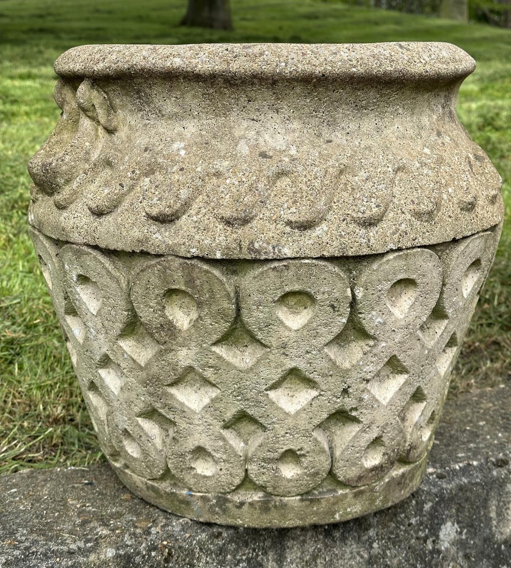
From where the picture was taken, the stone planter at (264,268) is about 91.1 centimeters away.
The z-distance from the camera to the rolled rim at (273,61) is 90.4 centimeters.
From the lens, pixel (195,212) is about 91.6 centimeters away.
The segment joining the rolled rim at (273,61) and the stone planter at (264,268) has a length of 18.3 centimeters.
